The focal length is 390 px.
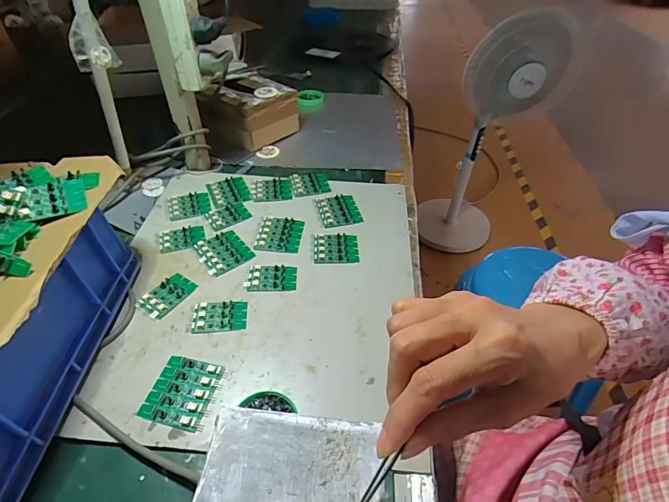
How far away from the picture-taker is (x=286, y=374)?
0.414m

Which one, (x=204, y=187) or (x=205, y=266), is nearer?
(x=205, y=266)

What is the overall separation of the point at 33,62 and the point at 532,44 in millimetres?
1432

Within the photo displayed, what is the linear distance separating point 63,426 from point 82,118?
3.779ft

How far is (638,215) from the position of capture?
0.318 m

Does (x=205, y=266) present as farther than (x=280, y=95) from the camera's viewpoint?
No

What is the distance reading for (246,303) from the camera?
0.481 meters

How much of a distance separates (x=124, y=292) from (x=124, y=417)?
0.160 metres

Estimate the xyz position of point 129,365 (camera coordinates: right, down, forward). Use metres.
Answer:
(-0.222, 0.124, 0.417)

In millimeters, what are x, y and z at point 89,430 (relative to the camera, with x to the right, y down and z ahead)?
(-234, 172, 366)

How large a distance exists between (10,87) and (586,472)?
4.583 feet

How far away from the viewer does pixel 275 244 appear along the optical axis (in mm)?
555

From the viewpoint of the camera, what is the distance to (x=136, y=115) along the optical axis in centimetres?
95.6

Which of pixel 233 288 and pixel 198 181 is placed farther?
pixel 198 181

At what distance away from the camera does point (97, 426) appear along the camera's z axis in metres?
0.368

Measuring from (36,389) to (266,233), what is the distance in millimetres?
316

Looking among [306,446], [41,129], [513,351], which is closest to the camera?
[513,351]

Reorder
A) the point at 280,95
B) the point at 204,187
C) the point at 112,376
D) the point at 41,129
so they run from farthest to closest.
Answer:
1. the point at 41,129
2. the point at 280,95
3. the point at 204,187
4. the point at 112,376

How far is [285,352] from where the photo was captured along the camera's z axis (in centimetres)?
43.2

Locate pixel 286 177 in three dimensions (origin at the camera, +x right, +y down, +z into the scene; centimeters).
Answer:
(-8.3, -12.5, 66.9)

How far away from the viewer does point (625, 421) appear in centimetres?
26.1

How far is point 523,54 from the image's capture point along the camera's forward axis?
1.145 metres

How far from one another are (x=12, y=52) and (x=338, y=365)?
48.14 inches
